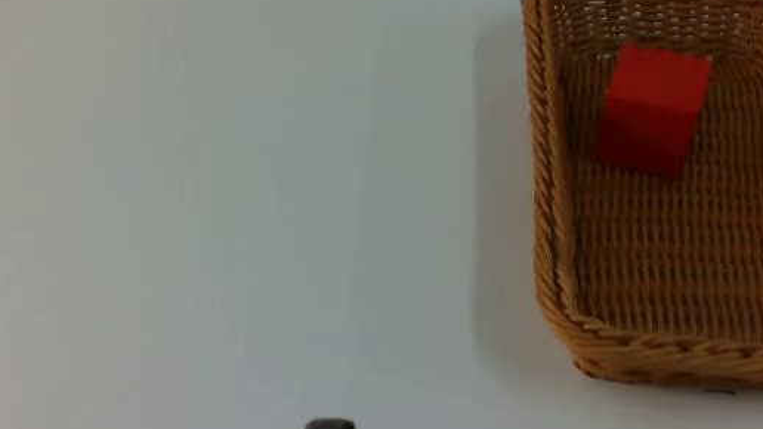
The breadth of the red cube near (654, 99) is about 4.8cm.
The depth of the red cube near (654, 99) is 48.6cm.
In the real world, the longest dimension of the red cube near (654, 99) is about 6.8cm.
